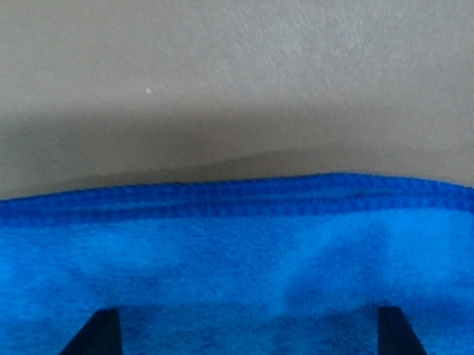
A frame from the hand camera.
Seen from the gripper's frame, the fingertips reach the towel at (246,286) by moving 0.0 inches to the left, 0.6 inches up and 0.4 inches back.
